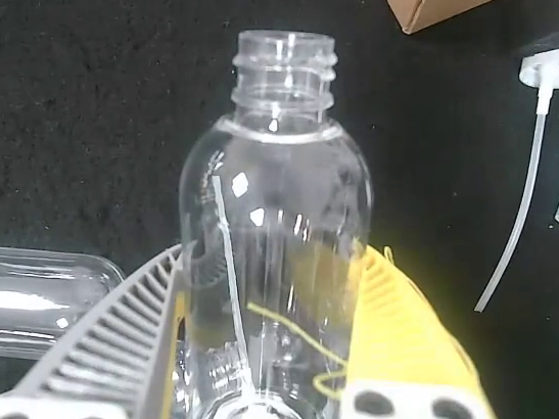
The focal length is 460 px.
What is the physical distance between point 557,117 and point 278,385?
190 mm

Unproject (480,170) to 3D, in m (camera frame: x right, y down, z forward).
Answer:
(0.093, -0.018, 0.219)

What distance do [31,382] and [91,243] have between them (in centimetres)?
15.6

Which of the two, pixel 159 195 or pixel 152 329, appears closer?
pixel 152 329

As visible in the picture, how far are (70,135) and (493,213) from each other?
8.37 inches

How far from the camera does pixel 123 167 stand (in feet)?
0.768

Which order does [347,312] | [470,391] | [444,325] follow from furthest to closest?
[444,325]
[347,312]
[470,391]

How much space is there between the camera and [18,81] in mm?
250

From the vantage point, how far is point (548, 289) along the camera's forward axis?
0.676 ft

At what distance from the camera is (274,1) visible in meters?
0.249

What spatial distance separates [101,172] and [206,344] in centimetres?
15.2

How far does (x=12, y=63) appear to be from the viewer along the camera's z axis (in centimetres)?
25.3

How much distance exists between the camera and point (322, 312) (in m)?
0.107

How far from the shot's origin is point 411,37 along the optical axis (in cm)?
23.5

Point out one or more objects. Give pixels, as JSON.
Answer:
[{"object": "open-necked bottle", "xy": [278, 177]}]

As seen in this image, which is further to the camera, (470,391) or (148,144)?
(148,144)

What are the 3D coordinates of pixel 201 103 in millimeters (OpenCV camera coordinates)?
(-40, -55, 238)

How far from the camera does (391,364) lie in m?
0.090
